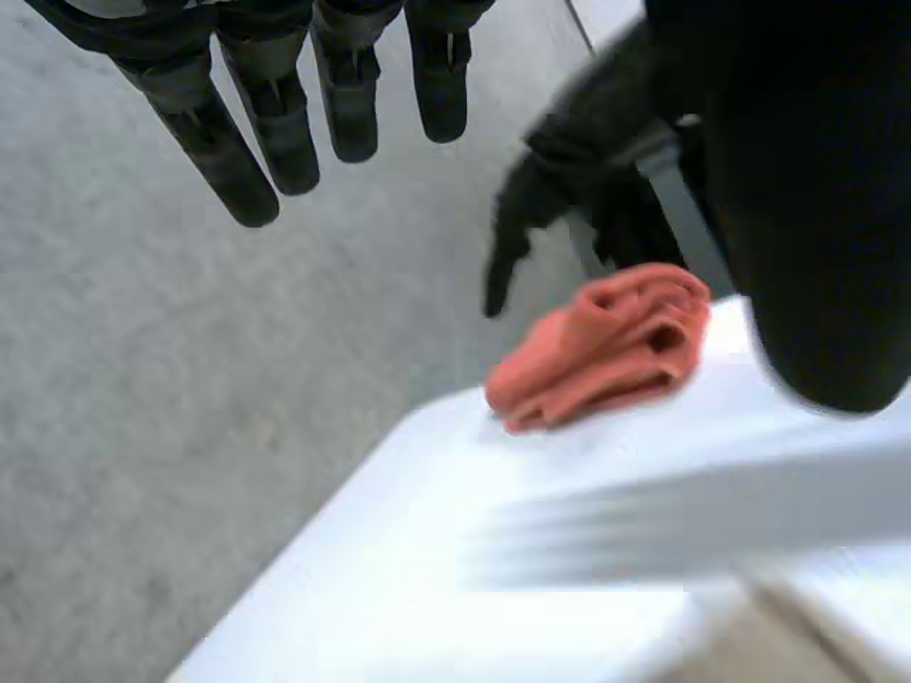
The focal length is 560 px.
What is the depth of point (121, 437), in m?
0.564
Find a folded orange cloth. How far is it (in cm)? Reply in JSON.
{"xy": [612, 342], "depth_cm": 51.1}
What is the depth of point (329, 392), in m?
0.789
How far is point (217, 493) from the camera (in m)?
0.622
